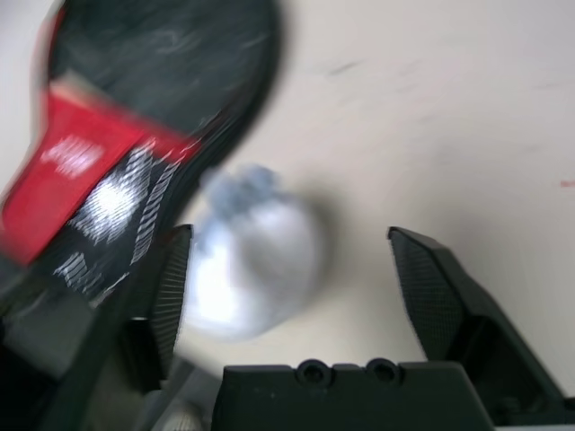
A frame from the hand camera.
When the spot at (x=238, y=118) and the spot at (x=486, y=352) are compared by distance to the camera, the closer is the spot at (x=486, y=352).
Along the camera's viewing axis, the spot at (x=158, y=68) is twelve inches out.
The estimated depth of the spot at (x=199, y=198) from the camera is eleven inches.
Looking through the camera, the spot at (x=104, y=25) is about twelve inches away.
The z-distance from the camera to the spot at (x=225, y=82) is eleven inches.
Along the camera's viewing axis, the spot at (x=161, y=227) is eleven inches out.
